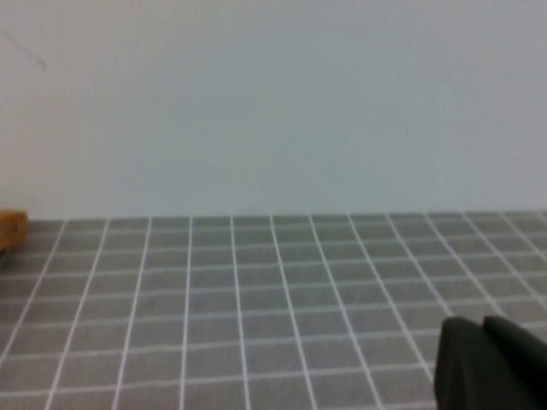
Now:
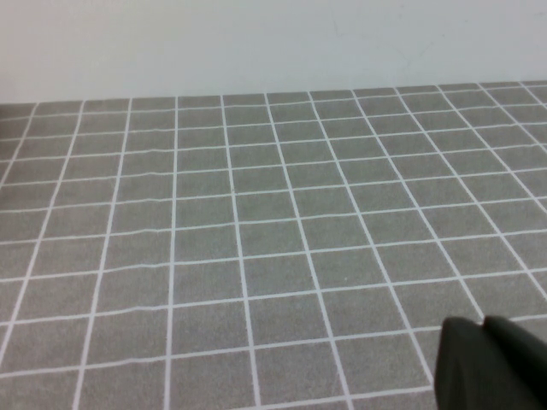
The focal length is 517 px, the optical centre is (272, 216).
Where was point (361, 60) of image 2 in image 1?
[354, 188]
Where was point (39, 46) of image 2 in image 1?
[71, 175]
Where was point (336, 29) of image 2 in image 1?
[331, 164]
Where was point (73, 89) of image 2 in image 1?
[97, 210]
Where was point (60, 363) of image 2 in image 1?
out of view
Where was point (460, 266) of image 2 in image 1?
hidden
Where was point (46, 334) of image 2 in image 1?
out of view
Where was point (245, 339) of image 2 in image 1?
out of view
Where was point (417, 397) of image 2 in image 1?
out of view
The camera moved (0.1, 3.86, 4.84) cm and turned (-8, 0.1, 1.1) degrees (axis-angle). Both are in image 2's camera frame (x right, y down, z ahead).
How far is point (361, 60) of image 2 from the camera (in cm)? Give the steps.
In image 1: (354, 188)
Lens distortion: small
Corrected for the turn = (354, 188) rotated by (8, -0.1, -1.1) degrees = (353, 113)
Disparity in y = 113 - 60 = 53 px
Pixels from centre = 113 - 216 = -103 px
Depth = (focal length * move down - pixels from centre * move ahead) / disparity = (517 * 3.86 - (-103) * 4.84) / 53 = (1995.62 - (-498.52)) / 53 = 2494.14 / 53 = 47.1 cm
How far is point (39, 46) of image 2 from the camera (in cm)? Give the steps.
In image 1: (71, 175)
Lens distortion: small
Corrected for the turn = (71, 175) rotated by (8, -0.1, -1.1) degrees = (64, 105)
Disparity in y = 105 - 46 = 59 px
Pixels from centre = 105 - 216 = -111 px
Depth = (focal length * move down - pixels from centre * move ahead) / disparity = (517 * 3.86 - (-111) * 4.84) / 59 = (1995.62 - (-537.24)) / 59 = 2532.86 / 59 = 42.9 cm
